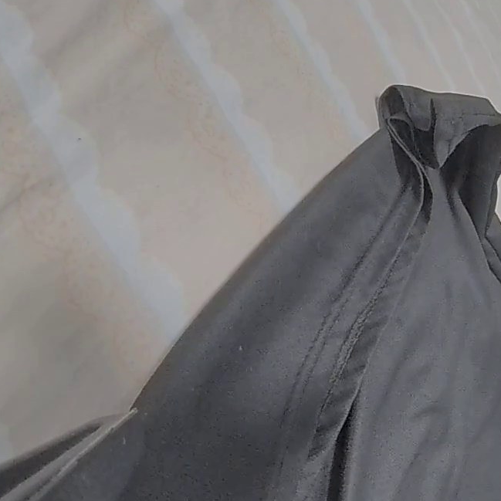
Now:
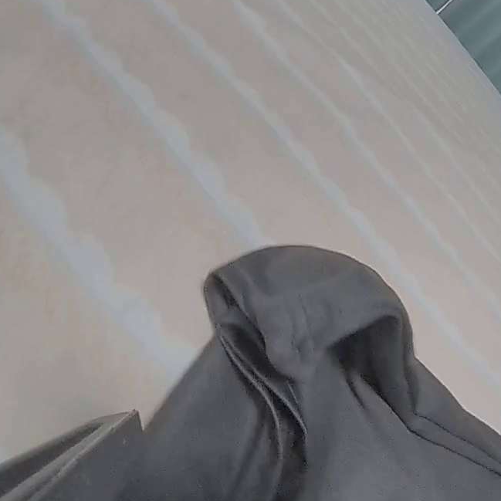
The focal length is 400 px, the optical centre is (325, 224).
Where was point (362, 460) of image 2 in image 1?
[451, 244]
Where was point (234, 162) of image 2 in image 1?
[390, 37]
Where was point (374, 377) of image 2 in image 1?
[467, 190]
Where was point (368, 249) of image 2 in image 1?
hidden
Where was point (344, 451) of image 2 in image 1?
[443, 232]
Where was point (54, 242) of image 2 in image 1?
[299, 41]
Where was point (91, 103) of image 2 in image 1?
out of view
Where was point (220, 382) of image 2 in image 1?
[386, 153]
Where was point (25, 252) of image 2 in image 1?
[284, 40]
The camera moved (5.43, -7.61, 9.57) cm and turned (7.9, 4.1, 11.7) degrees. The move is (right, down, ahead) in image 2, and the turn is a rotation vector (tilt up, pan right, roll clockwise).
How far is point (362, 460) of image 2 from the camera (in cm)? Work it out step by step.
In image 1: (451, 244)
Lens distortion: too large to triangulate
Depth ~ 17.0 cm
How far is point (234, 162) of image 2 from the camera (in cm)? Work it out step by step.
In image 1: (390, 37)
Lens distortion: too large to triangulate
Depth ~ 21.9 cm
